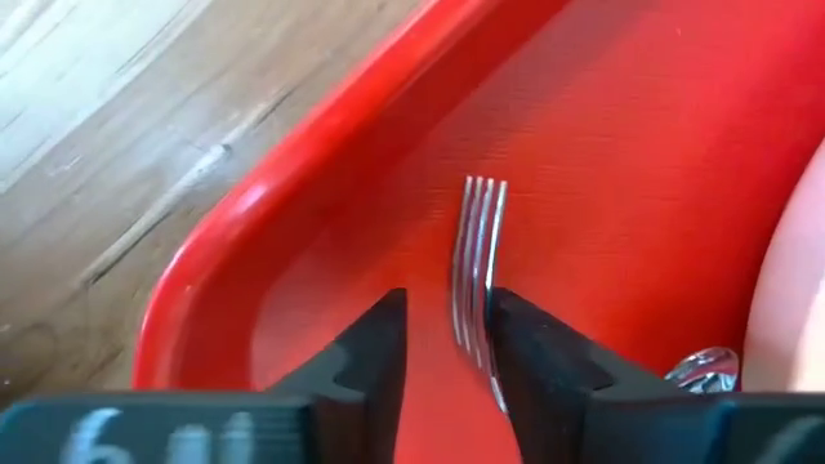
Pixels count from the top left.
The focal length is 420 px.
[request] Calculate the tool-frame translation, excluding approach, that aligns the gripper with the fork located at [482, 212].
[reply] Go 7mm to the right and 24mm up.
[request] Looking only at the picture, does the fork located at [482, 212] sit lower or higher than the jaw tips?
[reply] In the picture, the fork located at [482, 212] appears higher than the jaw tips.
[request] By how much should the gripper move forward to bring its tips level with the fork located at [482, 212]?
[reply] Around 8mm forward.
